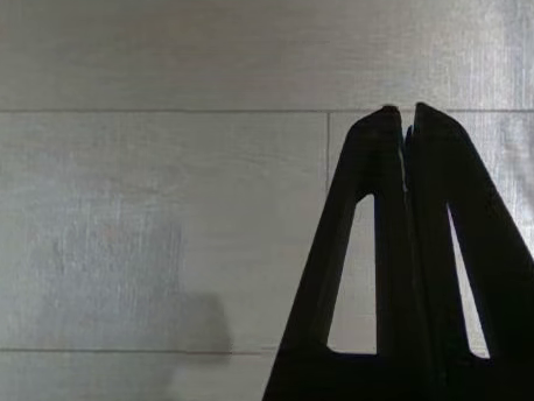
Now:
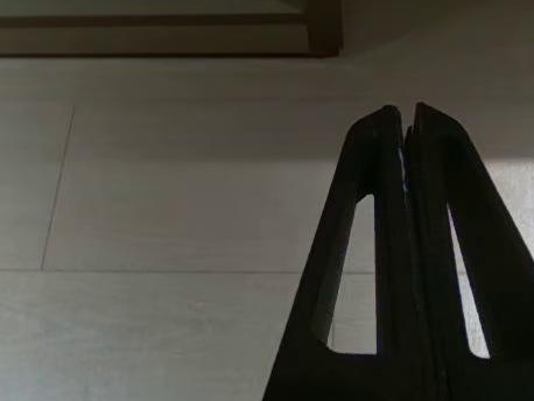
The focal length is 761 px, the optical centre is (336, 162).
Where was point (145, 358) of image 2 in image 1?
[117, 211]
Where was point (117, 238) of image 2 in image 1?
[73, 72]
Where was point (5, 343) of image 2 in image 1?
out of view
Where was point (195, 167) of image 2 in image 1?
out of view
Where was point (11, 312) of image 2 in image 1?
out of view
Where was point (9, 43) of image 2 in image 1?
out of view
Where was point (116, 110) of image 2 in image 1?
out of view
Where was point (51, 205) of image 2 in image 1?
out of view
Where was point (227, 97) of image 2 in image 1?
out of view
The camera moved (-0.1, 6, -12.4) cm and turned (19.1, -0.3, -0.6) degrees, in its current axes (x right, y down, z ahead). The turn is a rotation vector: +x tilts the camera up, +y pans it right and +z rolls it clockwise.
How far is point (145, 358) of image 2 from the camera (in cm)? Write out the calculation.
Same point in image 1: (117, 211)
Lens distortion: small
Without the rotation = (117, 211) rotated by (-19.1, 0.3, 0.6) degrees = (102, 479)
Parallax in y = 479 - 358 = 121 px
Pixels from centre = 479 - 162 = 317 px
Depth = (focal length * move down - pixels from centre * move ahead) / parallax = (761 * 6 - 317 * (-12.4)) / 121 = (4566 - (-3930.8)) / 121 = 8496.8 / 121 = 70.2 cm
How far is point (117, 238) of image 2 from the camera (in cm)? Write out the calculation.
Same point in image 1: (73, 72)
Lens distortion: small
Without the rotation = (73, 72) rotated by (-19.1, 0.3, 0.6) degrees = (73, 326)
Parallax in y = 326 - 238 = 88 px
Pixels from centre = 326 - 162 = 164 px
Depth = (focal length * move down - pixels from centre * move ahead) / parallax = (761 * 6 - 164 * (-12.4)) / 88 = (4566 - (-2033.6)) / 88 = 6599.6 / 88 = 75.0 cm
